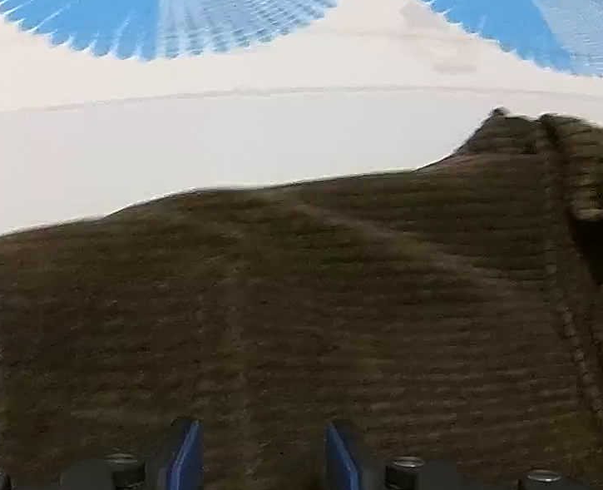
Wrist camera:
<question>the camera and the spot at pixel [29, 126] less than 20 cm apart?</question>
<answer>No.</answer>
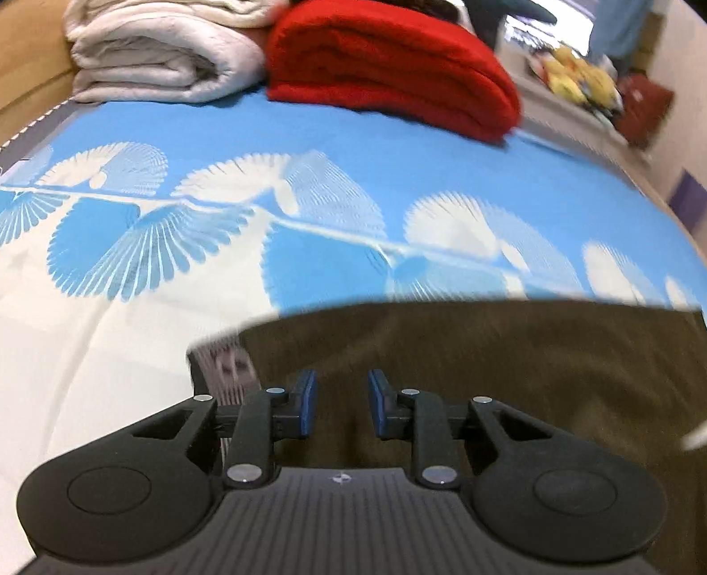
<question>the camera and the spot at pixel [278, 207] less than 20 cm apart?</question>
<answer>No.</answer>
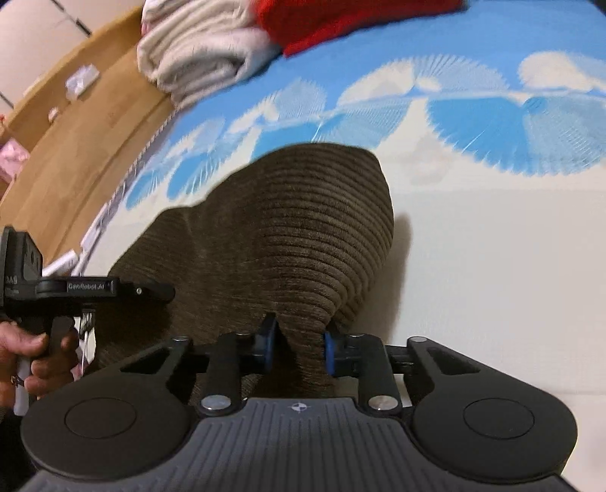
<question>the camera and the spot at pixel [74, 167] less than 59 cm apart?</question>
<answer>No.</answer>
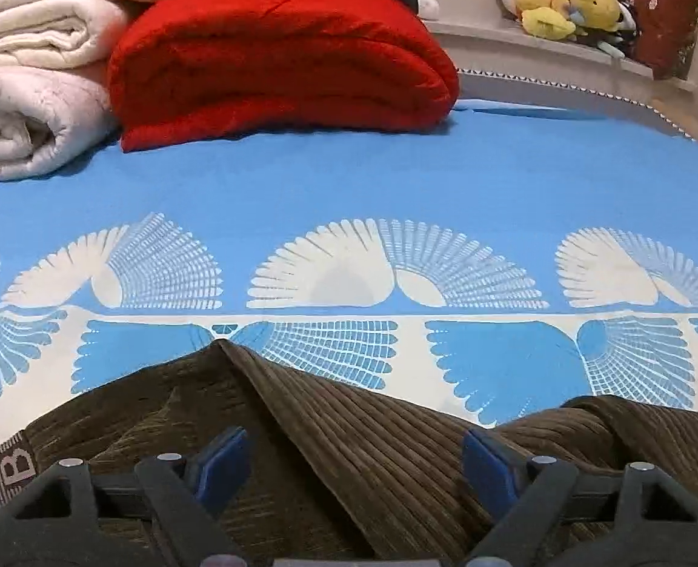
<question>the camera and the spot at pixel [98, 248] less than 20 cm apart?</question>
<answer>No.</answer>
